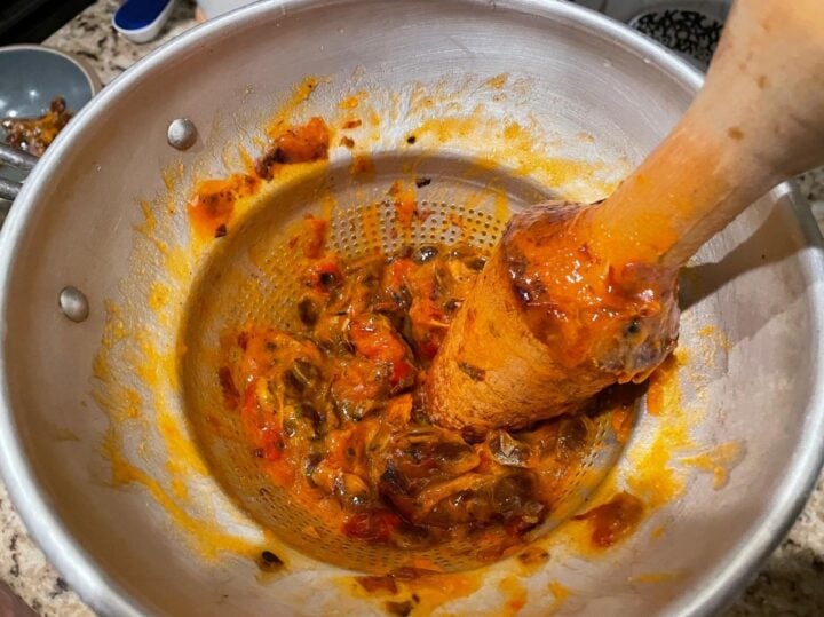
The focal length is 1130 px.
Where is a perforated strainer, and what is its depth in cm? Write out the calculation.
Pixel: (277, 297)
Edges: (308, 554), (380, 159)
Apparent span = sqrt((380 - 308)**2 + (554 - 159)**2) = 402 px
Real span ~ 13.0 cm
Distance from the camera = focal length * real span / apparent span = 1130 * 13.0 / 402 = 36.5 cm
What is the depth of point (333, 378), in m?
0.370
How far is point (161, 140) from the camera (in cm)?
34.6
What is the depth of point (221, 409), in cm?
34.9
